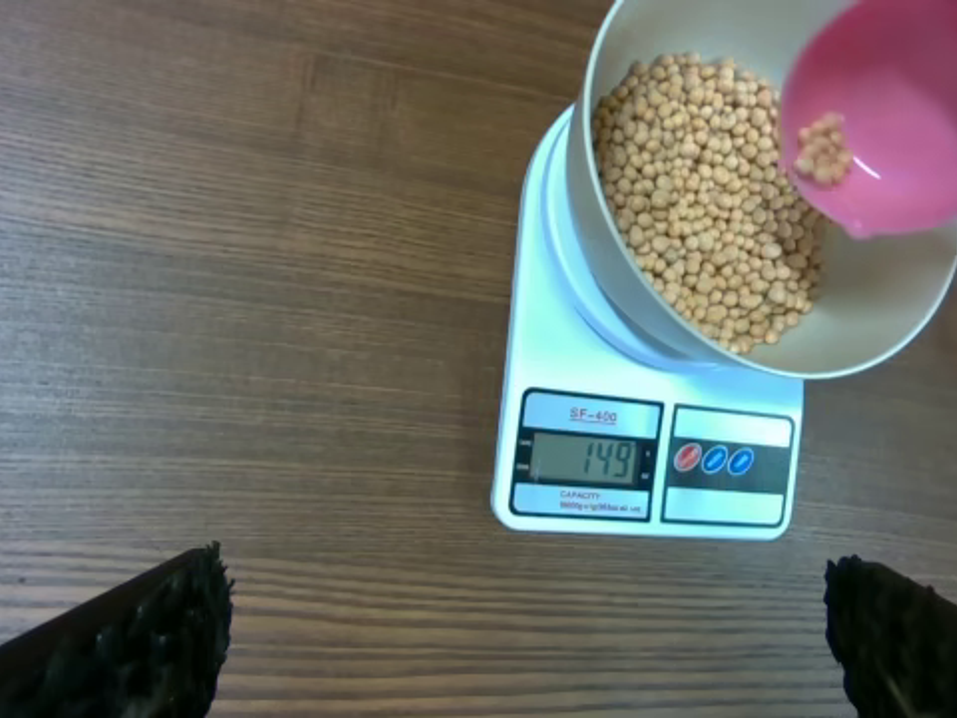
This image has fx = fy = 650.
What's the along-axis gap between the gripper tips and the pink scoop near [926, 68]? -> Approximately 143 mm
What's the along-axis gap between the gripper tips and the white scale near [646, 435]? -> Approximately 180 mm
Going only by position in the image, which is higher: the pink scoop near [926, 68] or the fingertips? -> The pink scoop near [926, 68]
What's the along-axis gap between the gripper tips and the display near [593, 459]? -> Approximately 169 mm
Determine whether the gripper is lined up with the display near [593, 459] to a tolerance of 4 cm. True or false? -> False
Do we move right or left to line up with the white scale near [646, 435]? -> Right
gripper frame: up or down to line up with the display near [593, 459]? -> Down
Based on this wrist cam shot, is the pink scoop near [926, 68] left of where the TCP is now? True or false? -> False
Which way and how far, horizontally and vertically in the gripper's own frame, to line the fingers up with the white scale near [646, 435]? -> Right by 46 mm, down by 89 mm
